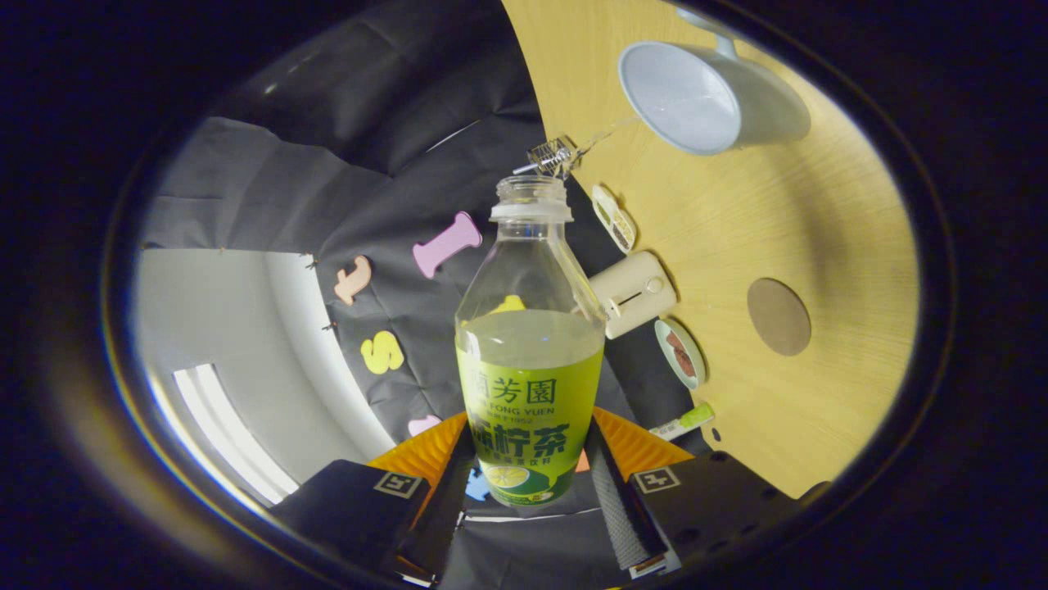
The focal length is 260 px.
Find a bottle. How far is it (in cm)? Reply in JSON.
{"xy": [529, 316], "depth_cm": 8.8}
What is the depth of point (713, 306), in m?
0.399
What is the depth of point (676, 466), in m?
0.062
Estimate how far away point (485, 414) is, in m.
0.094
